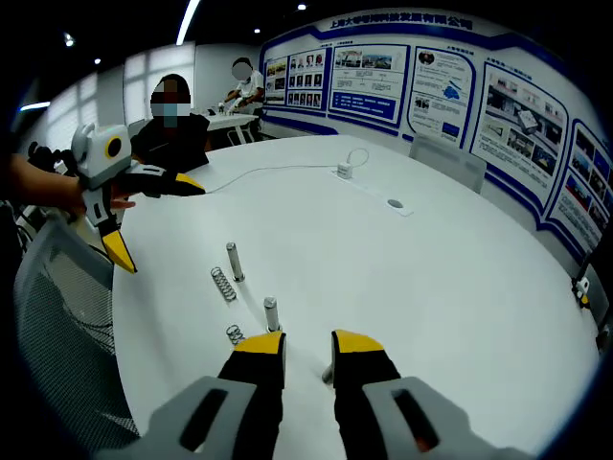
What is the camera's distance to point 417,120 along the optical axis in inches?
64.85

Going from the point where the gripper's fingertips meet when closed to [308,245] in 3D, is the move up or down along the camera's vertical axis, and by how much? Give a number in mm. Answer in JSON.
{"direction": "up", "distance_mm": 49}

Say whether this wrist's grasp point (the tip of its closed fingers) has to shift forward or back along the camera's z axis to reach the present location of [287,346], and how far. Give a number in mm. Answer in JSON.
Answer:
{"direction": "forward", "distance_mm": 64}

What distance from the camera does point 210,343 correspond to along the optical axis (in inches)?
6.98

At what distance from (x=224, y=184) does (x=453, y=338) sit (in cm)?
56.1

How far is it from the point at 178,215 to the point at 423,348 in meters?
0.477

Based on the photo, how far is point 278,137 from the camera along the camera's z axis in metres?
3.941

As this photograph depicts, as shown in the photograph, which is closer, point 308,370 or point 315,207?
point 308,370

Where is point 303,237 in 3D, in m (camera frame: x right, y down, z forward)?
(-0.012, -0.001, 0.330)

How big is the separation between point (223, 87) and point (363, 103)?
3.126m

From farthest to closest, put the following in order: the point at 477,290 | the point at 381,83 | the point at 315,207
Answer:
1. the point at 381,83
2. the point at 315,207
3. the point at 477,290

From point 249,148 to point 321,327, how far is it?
0.761 metres

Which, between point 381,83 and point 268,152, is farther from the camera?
point 381,83

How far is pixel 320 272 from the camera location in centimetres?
27.3

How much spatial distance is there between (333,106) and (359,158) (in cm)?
232.0

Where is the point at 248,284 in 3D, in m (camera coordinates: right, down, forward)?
(-0.080, 0.060, 0.247)

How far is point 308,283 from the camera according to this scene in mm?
258

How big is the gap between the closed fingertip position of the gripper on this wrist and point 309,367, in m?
0.083

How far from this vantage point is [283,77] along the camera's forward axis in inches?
114.45

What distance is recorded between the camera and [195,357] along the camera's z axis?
16.1 cm

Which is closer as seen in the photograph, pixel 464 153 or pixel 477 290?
pixel 477 290

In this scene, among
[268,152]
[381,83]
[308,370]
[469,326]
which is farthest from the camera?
[381,83]

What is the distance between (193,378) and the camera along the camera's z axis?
0.142 meters

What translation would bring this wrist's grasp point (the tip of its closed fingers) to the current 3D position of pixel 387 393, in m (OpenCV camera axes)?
(0.019, -0.015, -0.082)

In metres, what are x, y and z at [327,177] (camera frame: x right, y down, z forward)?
(0.046, -0.163, 0.533)

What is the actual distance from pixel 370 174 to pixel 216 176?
45.8cm

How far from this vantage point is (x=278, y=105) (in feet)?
11.252
